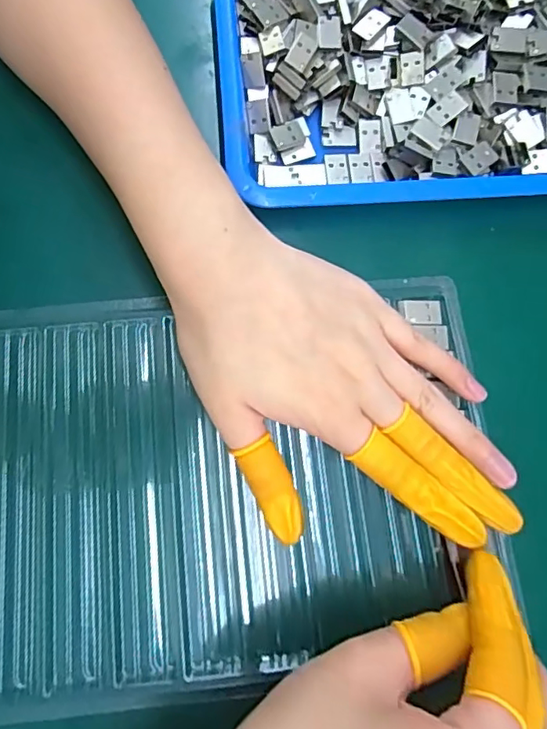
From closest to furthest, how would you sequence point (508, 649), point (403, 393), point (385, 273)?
1. point (508, 649)
2. point (403, 393)
3. point (385, 273)

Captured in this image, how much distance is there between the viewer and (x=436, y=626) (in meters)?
0.247

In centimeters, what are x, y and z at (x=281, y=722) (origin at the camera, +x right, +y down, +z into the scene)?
(0.0, 11.3, 21.9)

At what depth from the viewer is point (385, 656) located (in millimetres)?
234

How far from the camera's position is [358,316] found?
0.247 metres

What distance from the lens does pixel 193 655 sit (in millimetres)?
262

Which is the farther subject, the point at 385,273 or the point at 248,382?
the point at 385,273

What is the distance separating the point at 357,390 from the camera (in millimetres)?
245

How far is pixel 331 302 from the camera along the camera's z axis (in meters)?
0.240

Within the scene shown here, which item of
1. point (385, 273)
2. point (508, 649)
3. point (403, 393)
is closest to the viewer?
point (508, 649)

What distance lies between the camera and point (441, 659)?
242mm

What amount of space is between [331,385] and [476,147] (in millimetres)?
147

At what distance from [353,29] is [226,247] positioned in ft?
0.484

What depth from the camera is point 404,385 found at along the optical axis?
0.256m

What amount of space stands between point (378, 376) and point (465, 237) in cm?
9.6

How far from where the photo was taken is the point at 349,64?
263mm

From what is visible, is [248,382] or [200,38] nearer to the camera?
[248,382]

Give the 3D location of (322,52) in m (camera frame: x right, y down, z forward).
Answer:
(0.027, -0.163, 0.257)

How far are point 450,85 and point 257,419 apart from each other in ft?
0.638

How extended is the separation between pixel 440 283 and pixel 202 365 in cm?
13.2

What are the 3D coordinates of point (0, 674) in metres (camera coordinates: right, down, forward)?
(-0.115, 0.122, 0.253)

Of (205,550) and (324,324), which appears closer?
(324,324)

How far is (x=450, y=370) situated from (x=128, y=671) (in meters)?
0.187
